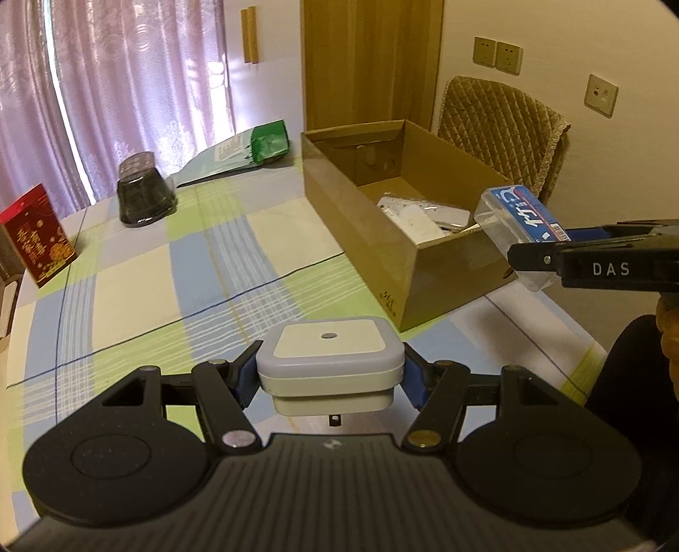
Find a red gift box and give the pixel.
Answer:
(38,236)

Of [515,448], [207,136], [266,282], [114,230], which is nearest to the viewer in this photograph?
[515,448]

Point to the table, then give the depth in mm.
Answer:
(170,276), 431 mm

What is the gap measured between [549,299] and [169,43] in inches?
63.16

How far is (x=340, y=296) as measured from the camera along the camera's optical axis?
407 millimetres

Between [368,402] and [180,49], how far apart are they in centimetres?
156.8

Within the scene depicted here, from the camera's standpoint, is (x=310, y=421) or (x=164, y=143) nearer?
(x=310, y=421)

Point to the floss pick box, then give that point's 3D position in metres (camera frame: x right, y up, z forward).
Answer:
[520, 229], at (0.133, 0.029, 0.195)

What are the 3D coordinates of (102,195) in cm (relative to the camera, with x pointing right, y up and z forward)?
(-114.0, 37.5, 123.8)

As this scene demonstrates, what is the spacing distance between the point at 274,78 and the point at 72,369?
937mm

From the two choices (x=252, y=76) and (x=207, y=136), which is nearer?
(x=252, y=76)

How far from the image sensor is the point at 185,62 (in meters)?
1.100

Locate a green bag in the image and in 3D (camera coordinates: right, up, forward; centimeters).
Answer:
[251,147], at (-17.8, 27.0, 63.6)

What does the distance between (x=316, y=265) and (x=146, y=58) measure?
135.4 centimetres

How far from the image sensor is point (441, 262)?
0.300 meters

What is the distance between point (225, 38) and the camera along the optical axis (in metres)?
1.089

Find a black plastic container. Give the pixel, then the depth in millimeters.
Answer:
[147, 195], 510 millimeters

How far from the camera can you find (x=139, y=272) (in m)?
0.438

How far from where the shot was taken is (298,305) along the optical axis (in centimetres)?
39.6

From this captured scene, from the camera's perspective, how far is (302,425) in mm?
282

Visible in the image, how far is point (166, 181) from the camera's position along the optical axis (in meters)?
0.563

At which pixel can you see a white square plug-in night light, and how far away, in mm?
(330, 361), 114 mm

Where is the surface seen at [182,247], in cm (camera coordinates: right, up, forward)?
(-24.7, 3.9, 47.9)
